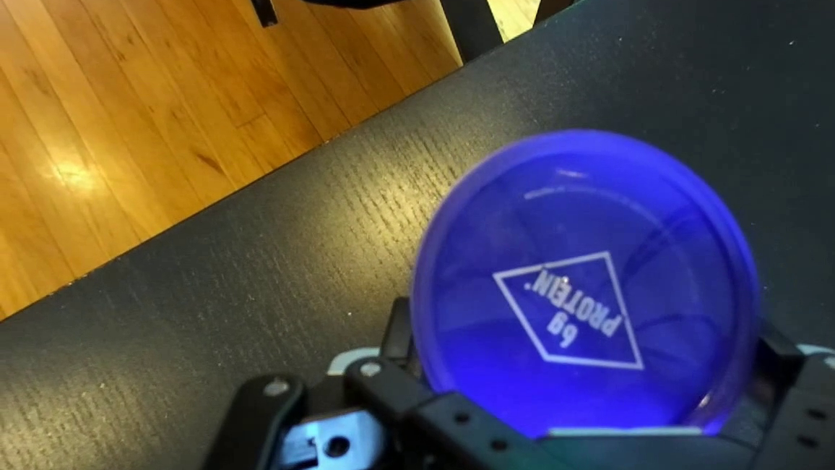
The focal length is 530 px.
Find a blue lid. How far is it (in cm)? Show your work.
Pixel: (584, 229)
Edge pixels: (412, 287), (757, 279)
Apparent size = sqrt((757 - 412)^2 + (287 - 279)^2) = 345 px
Real size: about 9.0 cm
Distance = focal length * real size / apparent size = 530 * 9.0 / 345 = 13.8 cm
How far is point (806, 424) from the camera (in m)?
0.090
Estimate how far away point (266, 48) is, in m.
1.029
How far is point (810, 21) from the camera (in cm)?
30.2
